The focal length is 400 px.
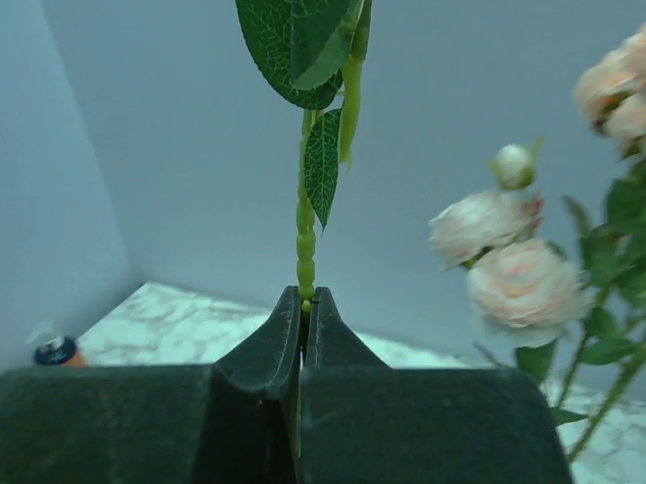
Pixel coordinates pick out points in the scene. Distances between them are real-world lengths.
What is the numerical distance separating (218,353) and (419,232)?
1.381ft

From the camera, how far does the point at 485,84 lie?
19.56 inches

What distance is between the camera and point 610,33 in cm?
43.2

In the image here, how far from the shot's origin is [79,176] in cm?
76.2

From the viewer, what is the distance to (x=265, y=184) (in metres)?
0.68

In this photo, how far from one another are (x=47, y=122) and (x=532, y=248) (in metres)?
0.77

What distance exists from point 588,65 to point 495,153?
137mm

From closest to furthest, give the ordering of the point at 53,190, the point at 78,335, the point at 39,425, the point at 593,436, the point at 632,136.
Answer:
the point at 39,425
the point at 632,136
the point at 593,436
the point at 53,190
the point at 78,335

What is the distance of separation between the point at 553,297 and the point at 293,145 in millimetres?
464

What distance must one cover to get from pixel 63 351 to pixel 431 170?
579 mm

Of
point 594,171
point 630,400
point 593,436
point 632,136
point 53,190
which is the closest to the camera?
point 632,136

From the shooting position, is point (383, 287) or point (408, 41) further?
point (383, 287)

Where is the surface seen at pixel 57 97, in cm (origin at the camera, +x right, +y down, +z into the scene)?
(-46.5, -25.3, 69.7)

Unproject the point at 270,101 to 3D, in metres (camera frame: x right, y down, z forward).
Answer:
(-0.079, -0.213, 0.606)

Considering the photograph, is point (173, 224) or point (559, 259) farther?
point (173, 224)

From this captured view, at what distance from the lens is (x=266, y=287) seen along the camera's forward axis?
80.9 centimetres

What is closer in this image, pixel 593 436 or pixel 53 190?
pixel 593 436

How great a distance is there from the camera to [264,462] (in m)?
0.06

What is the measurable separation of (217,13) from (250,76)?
0.307ft

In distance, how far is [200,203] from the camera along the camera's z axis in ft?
2.49

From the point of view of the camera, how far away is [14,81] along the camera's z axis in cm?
63.0

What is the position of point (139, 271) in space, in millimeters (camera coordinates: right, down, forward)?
(-428, 69, 929)

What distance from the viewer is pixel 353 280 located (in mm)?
724
